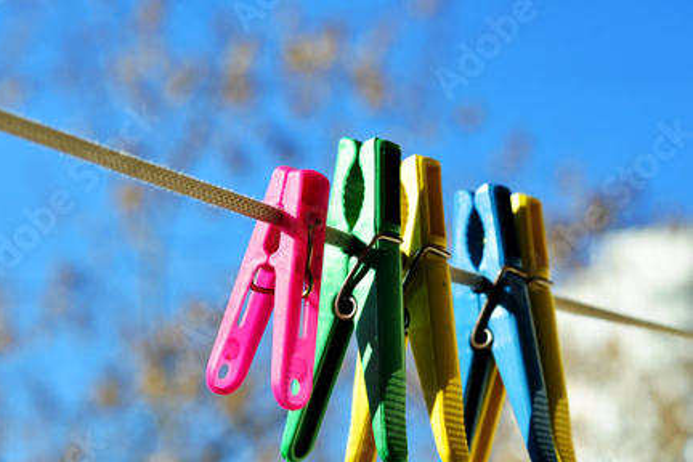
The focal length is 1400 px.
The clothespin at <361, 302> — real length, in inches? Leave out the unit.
2.8

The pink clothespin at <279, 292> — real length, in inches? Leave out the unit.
2.0

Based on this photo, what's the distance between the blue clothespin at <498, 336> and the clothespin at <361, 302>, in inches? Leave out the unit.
2.1

